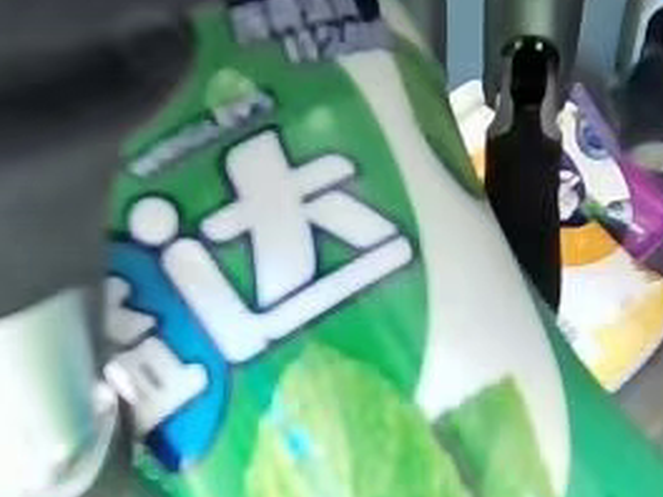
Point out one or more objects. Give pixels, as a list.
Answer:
- green-and-white canister [388,480]
- orange bottle [601,307]

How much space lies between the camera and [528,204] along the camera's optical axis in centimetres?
12.9

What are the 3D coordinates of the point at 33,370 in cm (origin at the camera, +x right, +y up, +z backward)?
(-2.6, -1.1, -7.6)

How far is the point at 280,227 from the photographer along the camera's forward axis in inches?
3.31

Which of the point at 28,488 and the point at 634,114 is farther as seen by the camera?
the point at 634,114

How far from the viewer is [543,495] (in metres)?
0.078

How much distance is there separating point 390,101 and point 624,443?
46 mm

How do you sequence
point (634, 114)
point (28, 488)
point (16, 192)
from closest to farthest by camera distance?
point (16, 192) < point (28, 488) < point (634, 114)

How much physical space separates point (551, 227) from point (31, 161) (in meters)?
0.089

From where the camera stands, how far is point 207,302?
0.275 feet

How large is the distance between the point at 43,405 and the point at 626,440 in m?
0.059

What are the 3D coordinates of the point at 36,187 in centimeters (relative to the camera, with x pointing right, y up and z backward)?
(-2.1, 0.5, -6.3)

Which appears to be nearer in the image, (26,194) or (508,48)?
(26,194)

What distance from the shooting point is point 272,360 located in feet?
0.270

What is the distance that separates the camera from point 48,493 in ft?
0.276

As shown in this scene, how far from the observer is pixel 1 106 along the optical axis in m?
0.059

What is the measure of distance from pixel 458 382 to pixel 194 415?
0.088 feet

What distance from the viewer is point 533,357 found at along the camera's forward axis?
82mm
